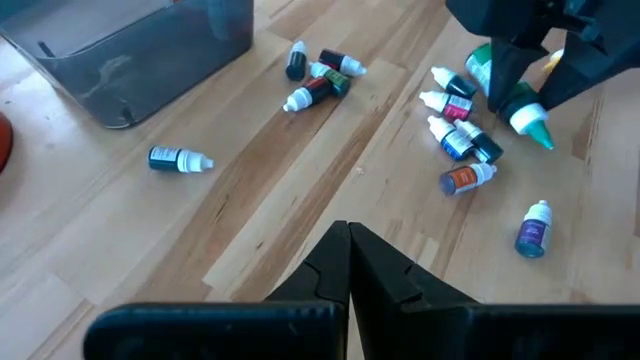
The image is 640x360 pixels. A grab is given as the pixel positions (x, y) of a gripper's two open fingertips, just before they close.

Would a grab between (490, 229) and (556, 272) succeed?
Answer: Yes

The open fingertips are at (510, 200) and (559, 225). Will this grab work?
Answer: Yes

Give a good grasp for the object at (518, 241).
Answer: [[503, 218], [553, 243]]

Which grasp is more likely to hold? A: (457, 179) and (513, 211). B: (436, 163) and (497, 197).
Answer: B

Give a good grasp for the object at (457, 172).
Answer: [[437, 165], [490, 197]]

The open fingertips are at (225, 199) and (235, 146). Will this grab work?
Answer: No

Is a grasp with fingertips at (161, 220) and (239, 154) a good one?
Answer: No

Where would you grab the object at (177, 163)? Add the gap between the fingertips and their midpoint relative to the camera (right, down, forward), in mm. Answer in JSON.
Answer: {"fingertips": [[177, 186], [190, 146]], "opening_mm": 37, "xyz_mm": [-109, -13, 256]}

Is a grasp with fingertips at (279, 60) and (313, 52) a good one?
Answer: Yes

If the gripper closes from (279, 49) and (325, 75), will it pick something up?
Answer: No

